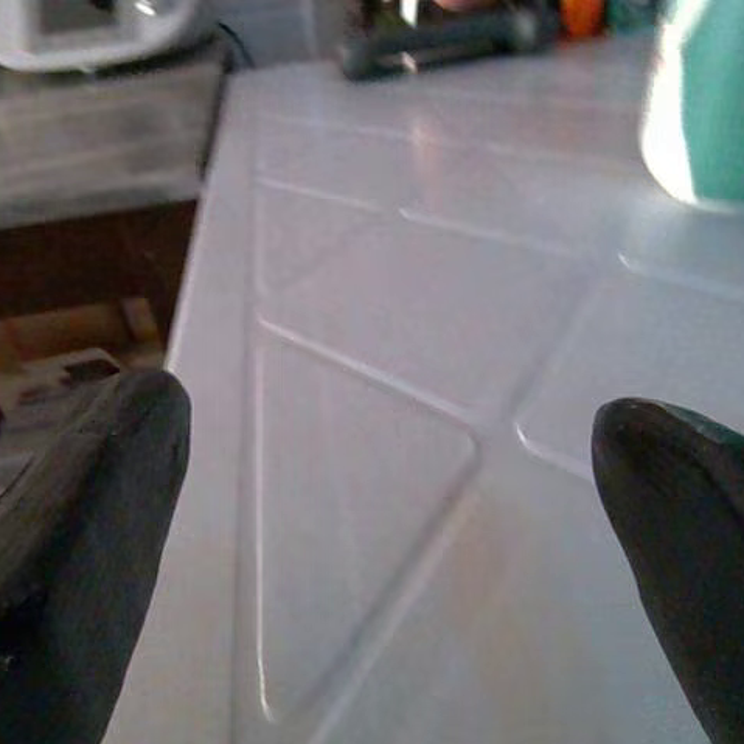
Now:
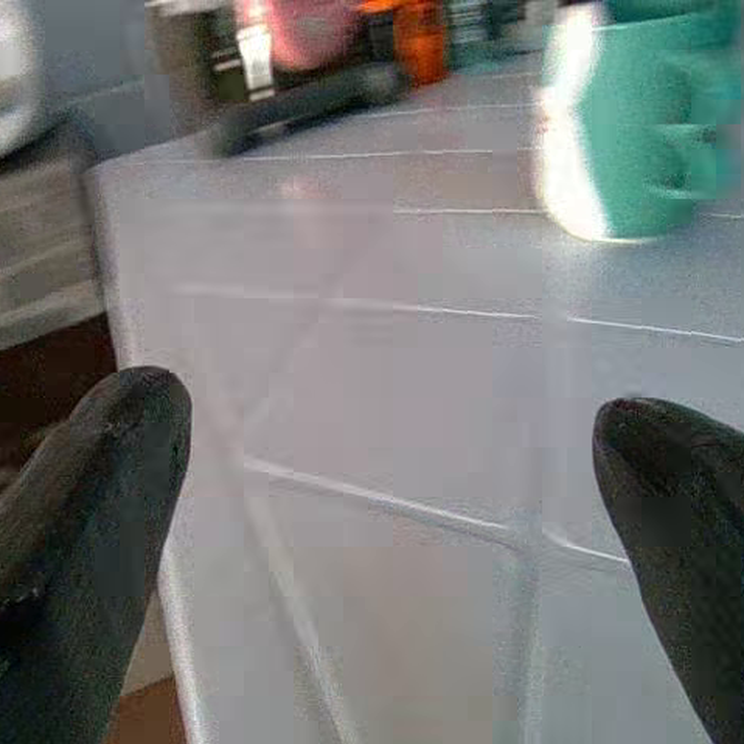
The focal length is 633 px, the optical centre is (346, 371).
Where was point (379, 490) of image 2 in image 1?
[370, 366]
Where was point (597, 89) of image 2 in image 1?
[715, 24]
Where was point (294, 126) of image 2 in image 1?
[432, 63]
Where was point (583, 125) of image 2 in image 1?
[690, 63]
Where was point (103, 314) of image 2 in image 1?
[199, 198]
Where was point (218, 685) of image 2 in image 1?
hidden
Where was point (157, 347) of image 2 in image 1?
[229, 224]
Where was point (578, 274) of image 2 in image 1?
[652, 226]
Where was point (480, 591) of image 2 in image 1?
[423, 461]
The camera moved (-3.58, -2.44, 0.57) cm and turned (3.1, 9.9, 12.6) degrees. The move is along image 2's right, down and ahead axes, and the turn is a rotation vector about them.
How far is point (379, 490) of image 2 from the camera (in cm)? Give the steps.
Same point in image 1: (370, 366)
Lens distortion: small
With the camera's turn undone = (370, 366) rotated by (-3.1, -9.9, -12.6) degrees = (263, 407)
Disparity in x = 263 − 379 = -116 px
Pixels from centre = 263 − 346 = -83 px
Depth = (focal length × move right − pixels from centre × move ahead) ÷ disparity = (633 × (-3.58) − (-83) × 0.57) ÷ (-116) = (-2266.14 − (-47.31)) ÷ (-116) = -2218.83 ÷ (-116) = 19.1 cm
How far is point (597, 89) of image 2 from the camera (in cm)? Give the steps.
Same point in image 1: (715, 24)
Lens distortion: small
With the camera's turn undone = (715, 24) rotated by (-3.1, -9.9, -12.6) degrees = (503, 36)
Disparity in x = 503 − 597 = -94 px
Pixels from centre = 503 − 346 = 157 px
Depth = (focal length × move right − pixels from centre × move ahead) ÷ disparity = (633 × (-3.58) − 157 × 0.57) ÷ (-94) = (-2266.14 − 89.49) ÷ (-94) = -2355.63 ÷ (-94) = 25.1 cm
